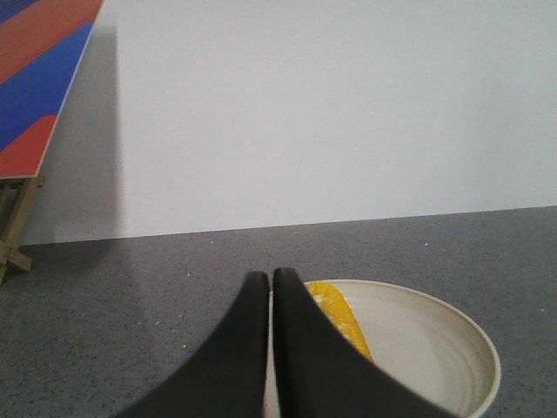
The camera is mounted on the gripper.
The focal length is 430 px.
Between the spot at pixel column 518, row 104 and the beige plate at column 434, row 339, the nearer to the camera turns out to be the beige plate at column 434, row 339.
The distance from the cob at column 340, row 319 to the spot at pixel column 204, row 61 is 0.438 m.
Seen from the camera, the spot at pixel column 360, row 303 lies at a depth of 0.378 m.
